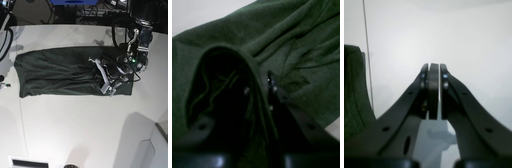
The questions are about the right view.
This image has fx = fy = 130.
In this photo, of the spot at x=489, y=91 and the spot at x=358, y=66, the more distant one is the spot at x=489, y=91.
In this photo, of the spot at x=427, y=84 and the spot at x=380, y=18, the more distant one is the spot at x=380, y=18.
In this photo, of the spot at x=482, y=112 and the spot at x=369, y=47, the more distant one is the spot at x=369, y=47.
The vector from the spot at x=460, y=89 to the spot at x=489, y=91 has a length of 15.7cm.
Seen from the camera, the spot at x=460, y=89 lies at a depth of 8.6cm.
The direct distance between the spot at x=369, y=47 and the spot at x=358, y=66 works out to 3.3cm.
